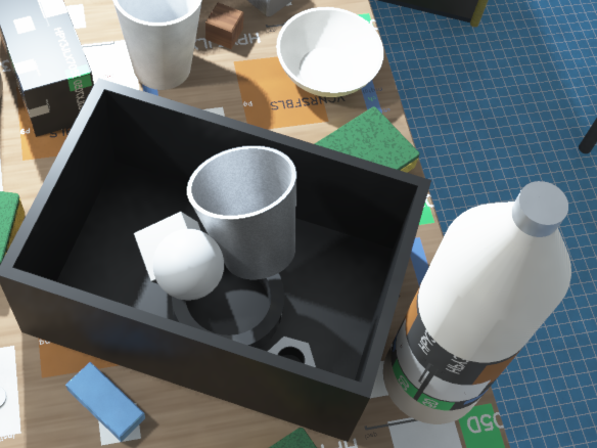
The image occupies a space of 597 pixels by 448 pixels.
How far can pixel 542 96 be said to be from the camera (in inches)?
82.68

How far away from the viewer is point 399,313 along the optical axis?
86.7cm

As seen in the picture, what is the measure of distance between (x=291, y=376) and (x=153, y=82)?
1.234ft

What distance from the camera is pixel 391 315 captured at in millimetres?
733

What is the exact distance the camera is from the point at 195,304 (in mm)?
849

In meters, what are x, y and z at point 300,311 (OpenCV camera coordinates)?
(0.001, 0.079, 0.855)

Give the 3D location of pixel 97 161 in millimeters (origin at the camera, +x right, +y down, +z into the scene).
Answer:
(-183, -57, 856)

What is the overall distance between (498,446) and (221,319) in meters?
0.264

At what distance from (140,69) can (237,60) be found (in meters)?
0.109

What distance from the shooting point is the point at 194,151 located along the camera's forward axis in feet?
2.800

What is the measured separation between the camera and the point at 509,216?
0.584 metres

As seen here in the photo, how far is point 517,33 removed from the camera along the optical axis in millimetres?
2181

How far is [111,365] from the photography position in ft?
2.683

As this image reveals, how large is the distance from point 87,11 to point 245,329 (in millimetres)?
399

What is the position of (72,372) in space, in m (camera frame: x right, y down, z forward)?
(-0.196, 0.129, 0.812)

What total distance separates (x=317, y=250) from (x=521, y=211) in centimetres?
34.3

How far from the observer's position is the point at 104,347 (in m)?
0.789
